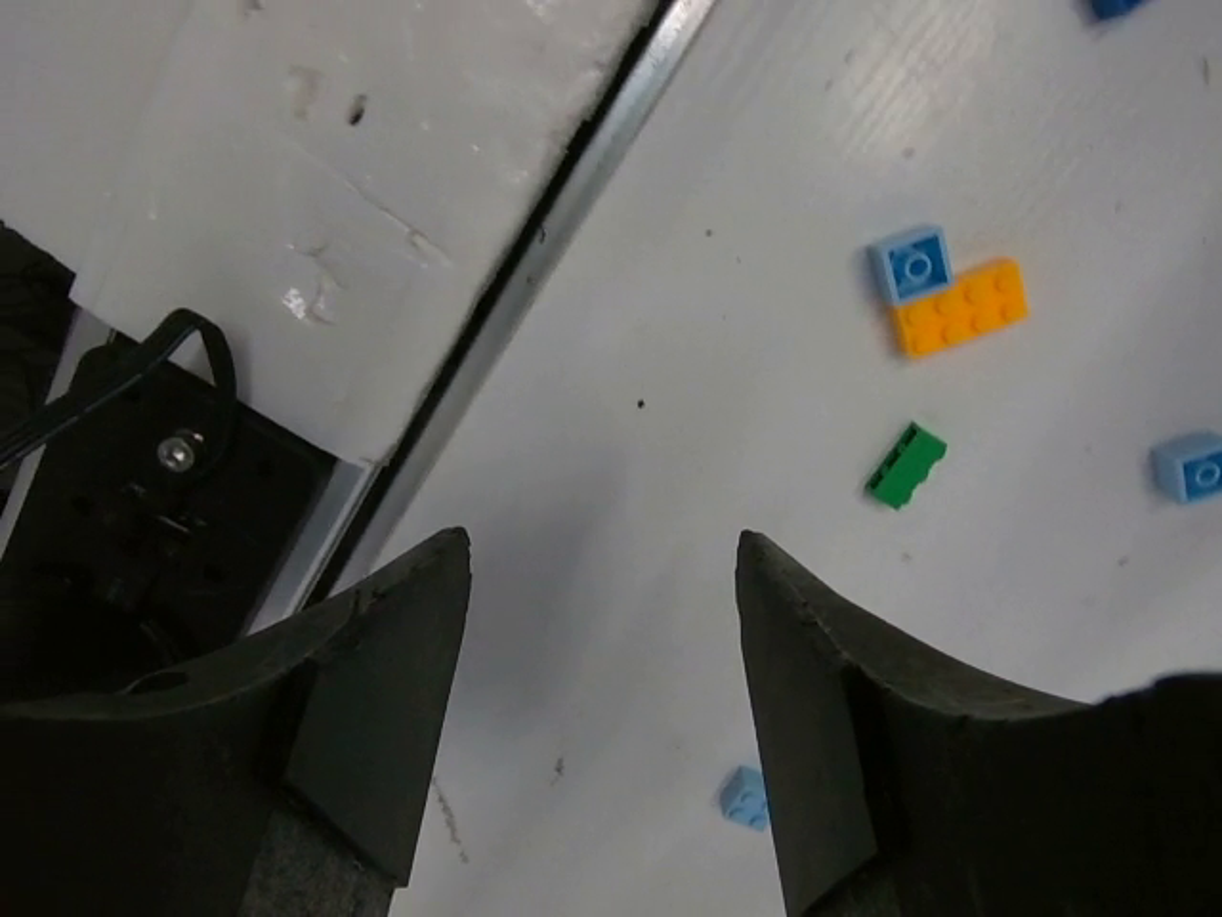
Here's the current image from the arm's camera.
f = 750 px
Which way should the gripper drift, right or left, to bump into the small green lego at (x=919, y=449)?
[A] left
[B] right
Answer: B
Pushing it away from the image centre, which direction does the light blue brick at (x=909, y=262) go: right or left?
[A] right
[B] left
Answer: A
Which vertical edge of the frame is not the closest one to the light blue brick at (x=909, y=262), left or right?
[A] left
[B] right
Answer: A
